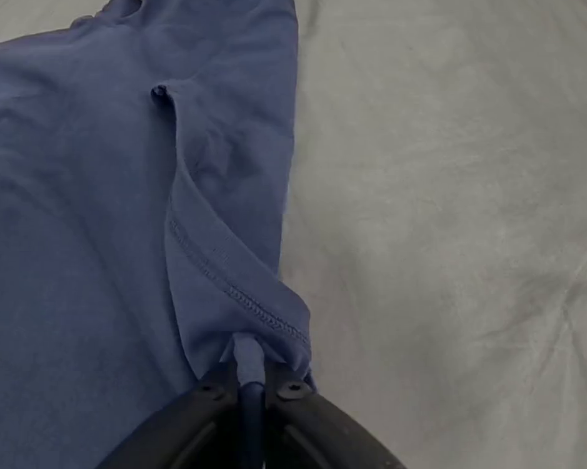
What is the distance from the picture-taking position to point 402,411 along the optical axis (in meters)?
0.125

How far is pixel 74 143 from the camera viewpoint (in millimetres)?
173

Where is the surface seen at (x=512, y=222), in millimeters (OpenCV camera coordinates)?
(111, -4, 160)

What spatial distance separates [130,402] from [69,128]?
0.160 meters

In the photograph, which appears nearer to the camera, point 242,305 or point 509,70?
point 242,305

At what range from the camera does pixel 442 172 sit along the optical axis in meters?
0.176

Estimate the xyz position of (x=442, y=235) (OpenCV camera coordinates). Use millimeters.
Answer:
(69, 1, 157)

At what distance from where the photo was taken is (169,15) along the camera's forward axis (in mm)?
235

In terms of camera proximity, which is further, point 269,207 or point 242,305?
point 269,207

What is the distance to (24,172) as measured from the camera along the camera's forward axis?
162 mm

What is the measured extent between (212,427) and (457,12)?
0.371 meters

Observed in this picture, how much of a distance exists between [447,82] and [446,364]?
184 millimetres

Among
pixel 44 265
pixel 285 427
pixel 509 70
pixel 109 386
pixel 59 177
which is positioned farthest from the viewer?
pixel 509 70

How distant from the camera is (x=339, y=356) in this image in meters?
0.134

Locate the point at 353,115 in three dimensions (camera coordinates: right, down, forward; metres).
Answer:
(0.036, -0.068, 0.197)

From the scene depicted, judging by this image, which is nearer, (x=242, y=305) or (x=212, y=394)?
(x=212, y=394)

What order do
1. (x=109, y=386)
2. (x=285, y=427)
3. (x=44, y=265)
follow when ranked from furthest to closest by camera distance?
(x=44, y=265)
(x=109, y=386)
(x=285, y=427)

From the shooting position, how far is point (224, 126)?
17.7 cm

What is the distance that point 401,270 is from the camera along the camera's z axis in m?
0.149

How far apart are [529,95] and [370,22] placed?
14.0 cm

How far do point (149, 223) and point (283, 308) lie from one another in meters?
0.074

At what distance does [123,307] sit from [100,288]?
0.015 metres

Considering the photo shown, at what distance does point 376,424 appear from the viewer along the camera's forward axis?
0.403ft
